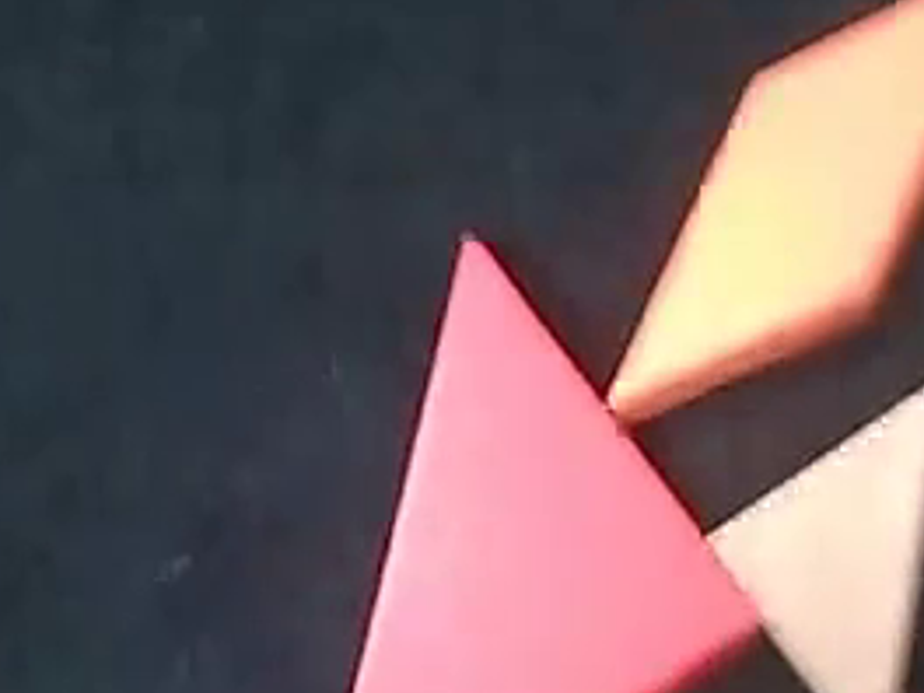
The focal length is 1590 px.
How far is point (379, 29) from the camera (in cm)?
24.7
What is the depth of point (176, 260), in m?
0.251
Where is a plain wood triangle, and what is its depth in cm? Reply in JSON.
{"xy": [827, 551], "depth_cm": 19.8}
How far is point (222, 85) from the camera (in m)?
0.257
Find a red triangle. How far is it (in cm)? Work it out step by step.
Position in the image: (554, 596)
Edge pixels: (383, 577), (719, 660)
Apparent size = √((719 - 383)² + (660 - 577)²) = 346 px
Real size ≈ 4.5 cm
Depth = focal length × real size / apparent size = 1590 × 4.5 / 346 = 20.7 cm
